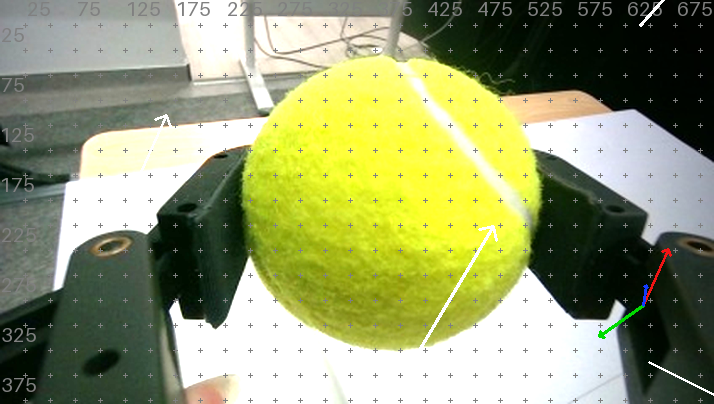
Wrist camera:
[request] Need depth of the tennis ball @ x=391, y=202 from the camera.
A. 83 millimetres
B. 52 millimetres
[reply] B
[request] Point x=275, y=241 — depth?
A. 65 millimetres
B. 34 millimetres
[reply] A
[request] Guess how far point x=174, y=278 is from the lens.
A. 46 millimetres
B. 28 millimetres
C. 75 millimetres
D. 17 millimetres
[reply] C
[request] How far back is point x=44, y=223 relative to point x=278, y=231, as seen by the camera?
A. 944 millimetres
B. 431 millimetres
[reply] A
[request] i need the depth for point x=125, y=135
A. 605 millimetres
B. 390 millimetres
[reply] B
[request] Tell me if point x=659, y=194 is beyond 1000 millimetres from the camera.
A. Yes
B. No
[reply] B
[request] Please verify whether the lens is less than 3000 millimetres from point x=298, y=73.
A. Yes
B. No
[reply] A
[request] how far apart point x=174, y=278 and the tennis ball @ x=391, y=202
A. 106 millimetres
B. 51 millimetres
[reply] B
